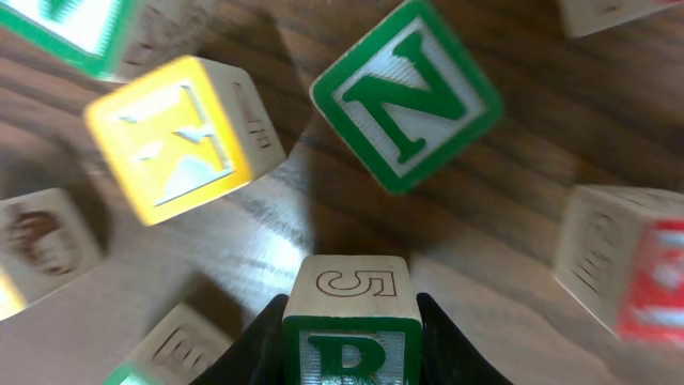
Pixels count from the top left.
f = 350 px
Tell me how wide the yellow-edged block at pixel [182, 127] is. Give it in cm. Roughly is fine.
The yellow-edged block at pixel [182, 127]: about 4 cm.
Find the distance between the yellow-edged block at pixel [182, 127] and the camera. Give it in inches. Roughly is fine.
I'd say 3 in.
